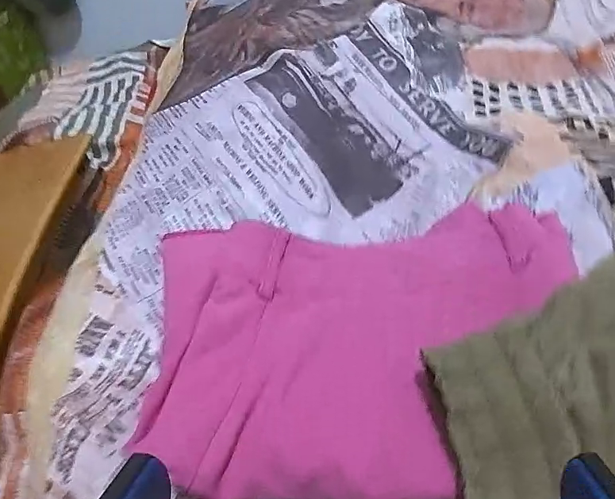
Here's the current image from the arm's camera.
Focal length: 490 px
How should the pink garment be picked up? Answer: Pinch its edge and lift gently.
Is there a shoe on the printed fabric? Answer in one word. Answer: No
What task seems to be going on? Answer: Clothes seem to be being folded or sorted on a bed.
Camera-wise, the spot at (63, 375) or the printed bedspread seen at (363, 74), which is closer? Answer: the spot at (63, 375)
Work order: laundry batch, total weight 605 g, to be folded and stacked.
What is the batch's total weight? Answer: The batch's total weight is 605 g.
